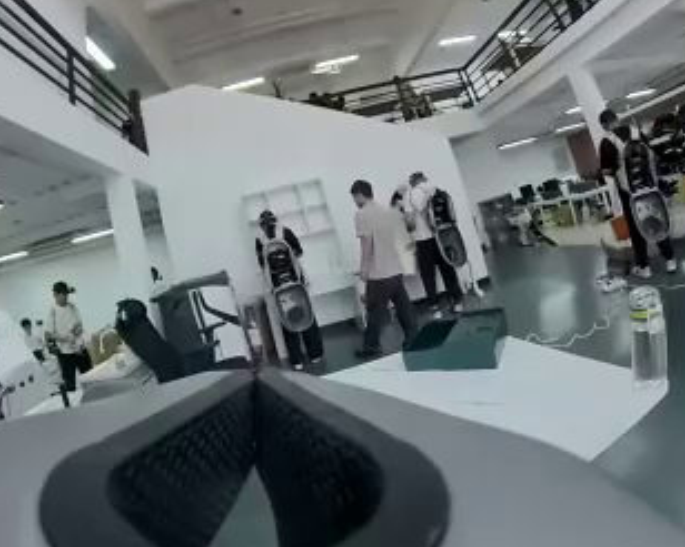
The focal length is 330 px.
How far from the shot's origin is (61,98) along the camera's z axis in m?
1.80

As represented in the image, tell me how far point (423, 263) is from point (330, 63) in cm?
657.6

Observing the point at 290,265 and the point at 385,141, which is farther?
the point at 385,141

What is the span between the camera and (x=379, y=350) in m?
3.31

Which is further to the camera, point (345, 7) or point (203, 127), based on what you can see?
point (345, 7)

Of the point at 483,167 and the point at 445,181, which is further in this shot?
the point at 483,167

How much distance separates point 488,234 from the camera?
728.2 centimetres

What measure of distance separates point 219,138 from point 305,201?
1378 mm

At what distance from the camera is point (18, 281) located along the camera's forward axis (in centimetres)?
498.6

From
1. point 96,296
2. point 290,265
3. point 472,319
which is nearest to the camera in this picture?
point 472,319

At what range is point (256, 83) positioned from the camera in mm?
7460

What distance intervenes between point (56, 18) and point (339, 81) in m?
7.44

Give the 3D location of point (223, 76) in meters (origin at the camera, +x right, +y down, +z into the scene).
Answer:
(-2.859, -4.954, 7.128)

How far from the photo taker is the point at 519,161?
8.46 m

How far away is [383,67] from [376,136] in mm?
5982

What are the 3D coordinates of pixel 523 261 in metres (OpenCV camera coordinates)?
(2.897, -0.118, 5.338)

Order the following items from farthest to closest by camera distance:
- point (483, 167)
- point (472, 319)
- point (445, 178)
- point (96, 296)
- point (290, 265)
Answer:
point (483, 167) → point (96, 296) → point (445, 178) → point (290, 265) → point (472, 319)

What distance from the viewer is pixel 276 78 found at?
298.38 inches

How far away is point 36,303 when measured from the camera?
5.12m

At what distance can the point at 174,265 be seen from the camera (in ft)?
12.64

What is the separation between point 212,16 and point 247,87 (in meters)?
2.42

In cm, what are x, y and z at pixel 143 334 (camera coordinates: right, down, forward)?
(-125.3, 44.3, 194.0)

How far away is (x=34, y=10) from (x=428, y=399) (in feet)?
11.96
